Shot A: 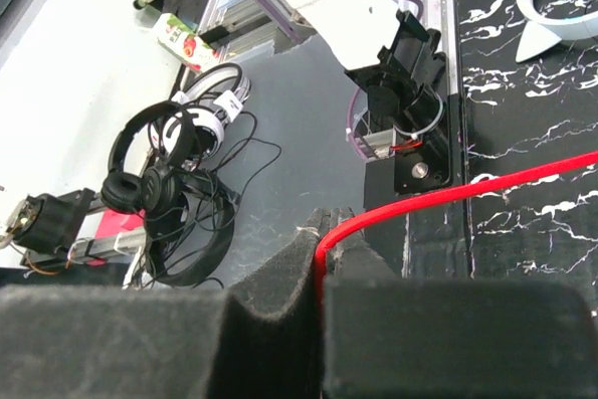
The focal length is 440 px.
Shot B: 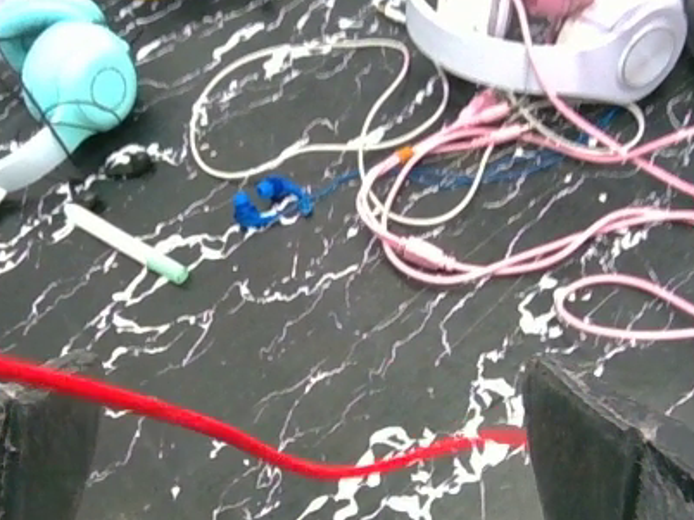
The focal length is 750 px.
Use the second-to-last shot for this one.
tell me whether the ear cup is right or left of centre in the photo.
left
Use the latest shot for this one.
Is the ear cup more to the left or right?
left
